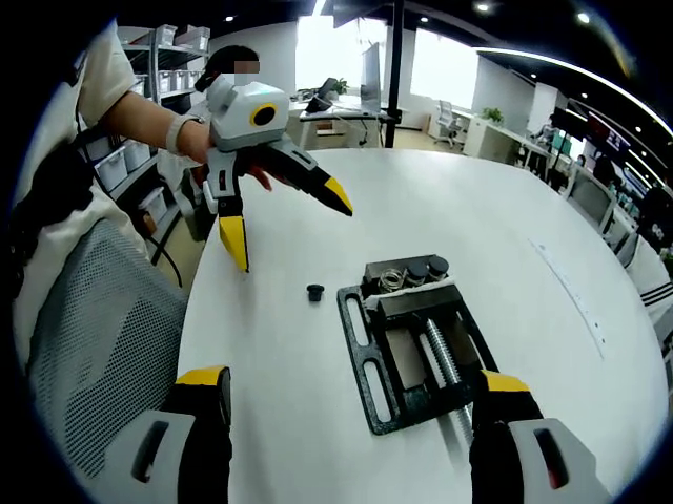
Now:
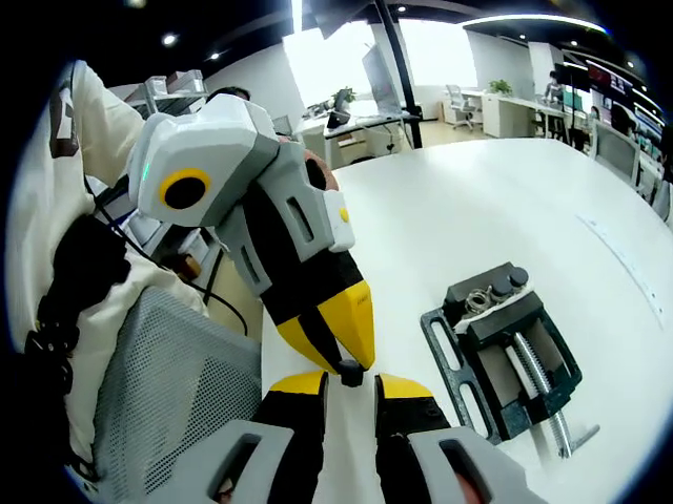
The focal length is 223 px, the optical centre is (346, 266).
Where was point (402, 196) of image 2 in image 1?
[353, 185]
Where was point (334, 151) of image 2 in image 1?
[310, 137]
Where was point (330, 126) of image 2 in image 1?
[309, 110]
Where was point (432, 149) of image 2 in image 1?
[401, 151]
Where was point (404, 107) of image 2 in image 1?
[384, 108]
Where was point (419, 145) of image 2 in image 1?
[389, 145]
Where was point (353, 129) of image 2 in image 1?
[329, 117]
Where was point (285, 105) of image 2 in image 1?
[279, 83]
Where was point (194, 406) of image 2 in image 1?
[118, 342]
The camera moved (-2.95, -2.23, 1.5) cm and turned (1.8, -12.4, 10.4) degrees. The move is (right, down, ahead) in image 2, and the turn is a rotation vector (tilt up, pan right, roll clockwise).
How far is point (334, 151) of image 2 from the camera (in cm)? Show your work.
Same point in image 1: (310, 137)
Lens distortion: too large to triangulate
Depth by eye ≈ 251.5 cm
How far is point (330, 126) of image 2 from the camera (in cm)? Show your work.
Same point in image 1: (309, 110)
Lens distortion: too large to triangulate
Depth by eye ≈ 61.9 cm
